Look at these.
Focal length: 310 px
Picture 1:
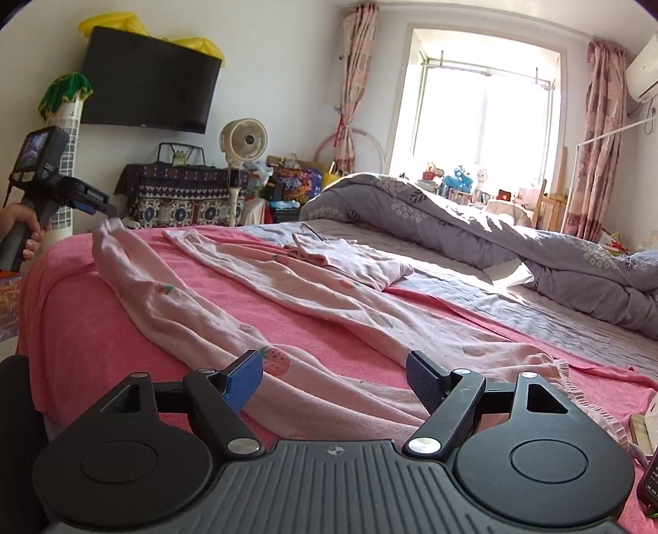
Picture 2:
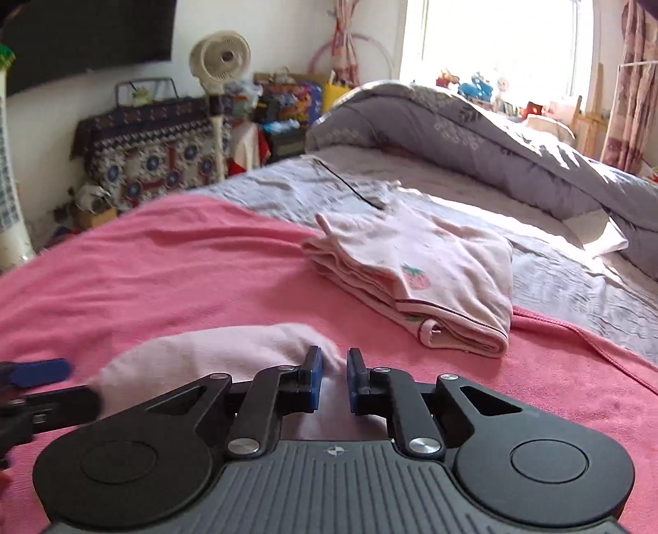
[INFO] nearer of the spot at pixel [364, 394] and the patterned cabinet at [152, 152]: The spot at pixel [364, 394].
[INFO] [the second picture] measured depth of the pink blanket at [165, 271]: 22.0 cm.
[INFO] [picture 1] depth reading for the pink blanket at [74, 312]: 26.0 cm.
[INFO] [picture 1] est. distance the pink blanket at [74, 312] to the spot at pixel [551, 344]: 77.9 cm.
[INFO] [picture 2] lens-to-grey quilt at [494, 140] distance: 53.2 cm.
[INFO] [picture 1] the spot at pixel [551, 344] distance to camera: 49.9 cm.
